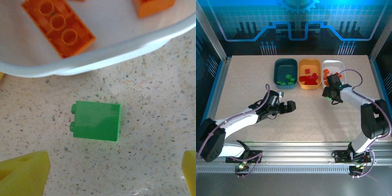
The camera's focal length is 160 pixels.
### Approach-axis distance from fingertips to the white tray near column 145, row 42, please. In cm, please. Return JSON.
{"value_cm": 2.2}

### Could you tell me how far to the left or right the white tray near column 145, row 42 is from the fingers in cm? Return JSON. Count right as positive.
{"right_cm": 1.6}

### Determine the vertical component, in the gripper camera image, of the white tray near column 145, row 42's offset from the gripper's pointing line. In cm, please. Return JSON. Positive means up.
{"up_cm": 6.2}

